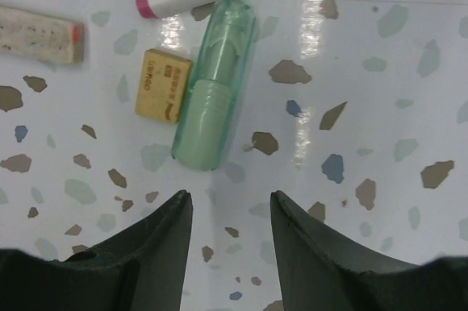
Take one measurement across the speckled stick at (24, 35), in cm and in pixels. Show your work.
Actual span ≈ 2.1 cm
Opposite edges: (20, 55), (29, 11)
Span in pixels = sqrt((29 - 20)^2 + (55 - 11)^2) = 45 px
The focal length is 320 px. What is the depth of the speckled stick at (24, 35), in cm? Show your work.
Distance from the camera = focal length * actual span / span in pixels = 320 * 2.1 / 45 = 14.9 cm
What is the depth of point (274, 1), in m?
0.146
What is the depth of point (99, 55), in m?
0.162
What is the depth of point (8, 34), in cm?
14.9
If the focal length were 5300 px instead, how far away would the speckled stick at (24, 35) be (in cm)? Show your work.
Distance from the camera = focal length * actual span / span in pixels = 5300 * 2.1 / 45 = 247.3 cm
